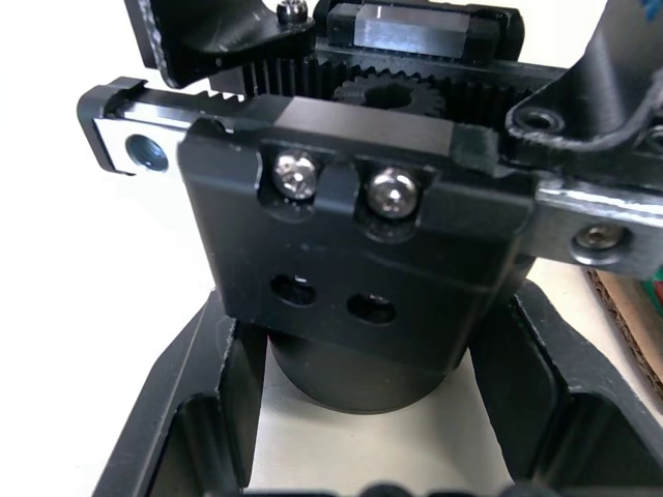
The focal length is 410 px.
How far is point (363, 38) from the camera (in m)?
0.068
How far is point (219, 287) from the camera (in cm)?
6.1
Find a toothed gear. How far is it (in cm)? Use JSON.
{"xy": [401, 93], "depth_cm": 6.4}
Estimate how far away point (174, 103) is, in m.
0.061
